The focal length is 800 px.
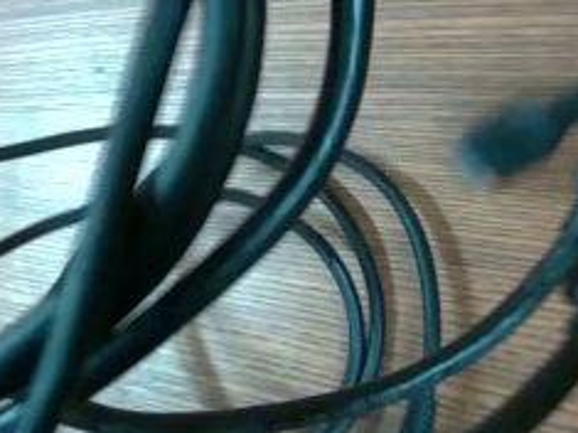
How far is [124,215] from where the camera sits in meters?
0.104

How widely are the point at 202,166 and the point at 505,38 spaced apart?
8.47 inches

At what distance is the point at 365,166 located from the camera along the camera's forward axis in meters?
0.302

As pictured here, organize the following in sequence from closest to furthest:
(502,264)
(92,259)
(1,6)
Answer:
(92,259) → (502,264) → (1,6)

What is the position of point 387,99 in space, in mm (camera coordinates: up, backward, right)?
(43, -307, 35)

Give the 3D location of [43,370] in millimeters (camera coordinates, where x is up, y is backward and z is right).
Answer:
(-21, -103, -33)

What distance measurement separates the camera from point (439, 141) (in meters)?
0.296

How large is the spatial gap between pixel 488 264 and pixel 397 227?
0.033 m

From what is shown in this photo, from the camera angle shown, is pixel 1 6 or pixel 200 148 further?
pixel 1 6

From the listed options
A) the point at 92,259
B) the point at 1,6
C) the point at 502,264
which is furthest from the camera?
the point at 1,6

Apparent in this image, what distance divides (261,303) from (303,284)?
1.8 centimetres

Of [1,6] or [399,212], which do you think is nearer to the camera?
[399,212]

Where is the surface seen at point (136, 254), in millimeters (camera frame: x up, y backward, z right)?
(-5, -106, -21)

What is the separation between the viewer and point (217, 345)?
0.313m

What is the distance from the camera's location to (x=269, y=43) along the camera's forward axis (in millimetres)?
330

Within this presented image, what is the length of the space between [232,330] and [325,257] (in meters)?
0.047

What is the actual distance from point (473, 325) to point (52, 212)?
0.190 m

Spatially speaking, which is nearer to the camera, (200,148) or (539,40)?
(200,148)

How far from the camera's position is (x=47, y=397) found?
0.104 metres

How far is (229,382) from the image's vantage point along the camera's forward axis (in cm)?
30.8

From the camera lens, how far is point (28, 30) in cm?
38.4

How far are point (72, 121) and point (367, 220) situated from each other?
15.0cm

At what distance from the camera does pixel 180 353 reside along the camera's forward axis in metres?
0.318
